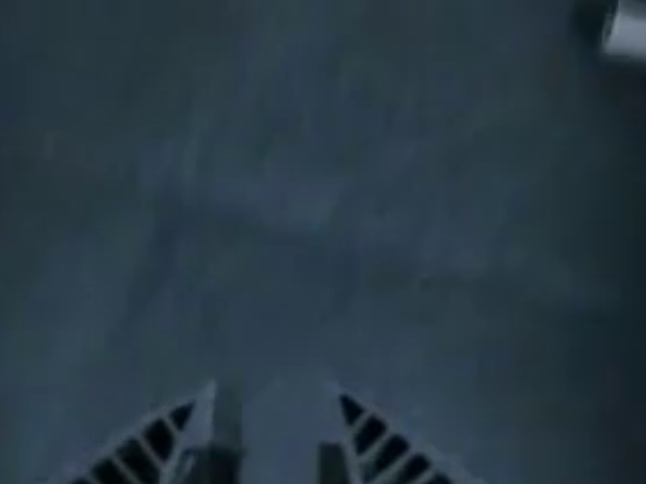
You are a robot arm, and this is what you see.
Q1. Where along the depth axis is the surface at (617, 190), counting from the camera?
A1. 331mm

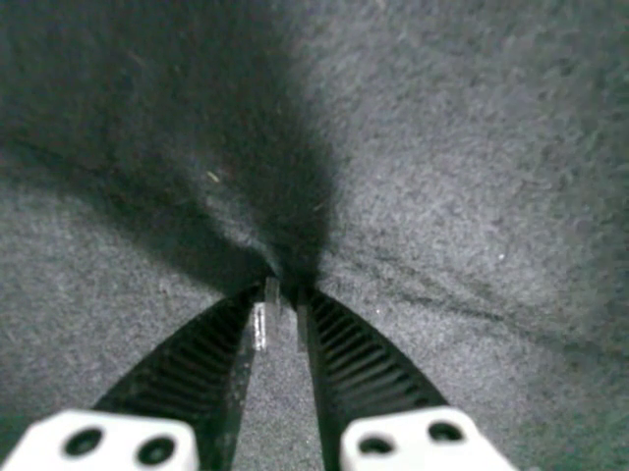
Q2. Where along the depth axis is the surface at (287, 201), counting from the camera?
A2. 107mm

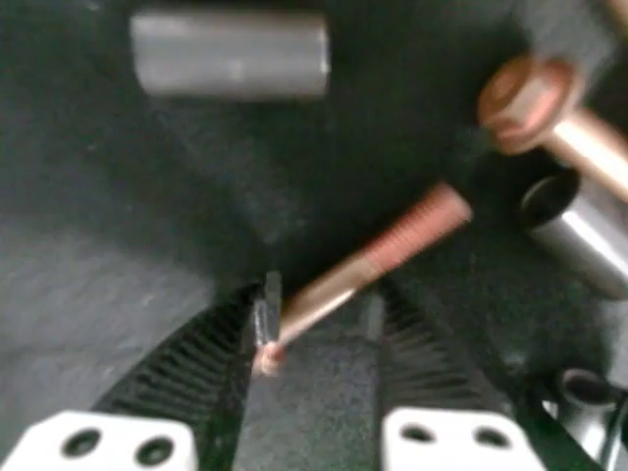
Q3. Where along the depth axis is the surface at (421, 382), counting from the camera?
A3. 88mm

